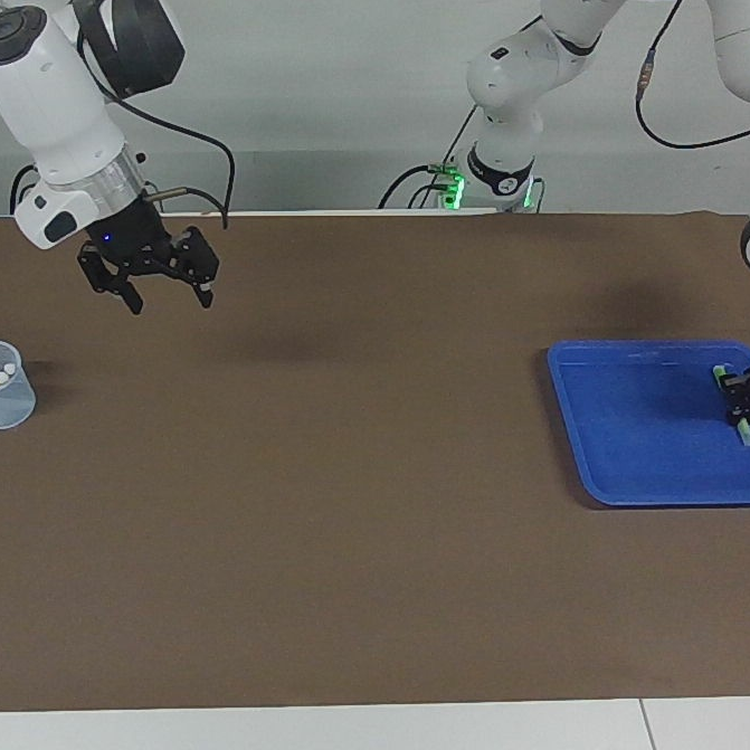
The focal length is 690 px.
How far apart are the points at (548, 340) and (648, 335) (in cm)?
16.4
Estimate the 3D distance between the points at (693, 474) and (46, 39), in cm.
95.6
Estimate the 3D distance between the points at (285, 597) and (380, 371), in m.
0.37
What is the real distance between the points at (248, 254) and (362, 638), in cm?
64.6
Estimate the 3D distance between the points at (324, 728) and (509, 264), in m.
0.77
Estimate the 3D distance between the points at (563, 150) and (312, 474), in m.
1.44
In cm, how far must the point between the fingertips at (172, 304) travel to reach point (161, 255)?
9.6
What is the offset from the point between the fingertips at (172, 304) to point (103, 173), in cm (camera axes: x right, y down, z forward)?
-3.1, -11.0, -18.4
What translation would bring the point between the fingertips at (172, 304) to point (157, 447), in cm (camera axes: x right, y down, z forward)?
-5.0, 19.3, 15.0
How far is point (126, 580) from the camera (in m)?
0.86
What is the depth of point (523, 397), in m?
1.02
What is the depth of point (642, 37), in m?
1.69
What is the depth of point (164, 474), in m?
0.95
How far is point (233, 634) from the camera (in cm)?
82.7
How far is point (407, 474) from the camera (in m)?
0.95
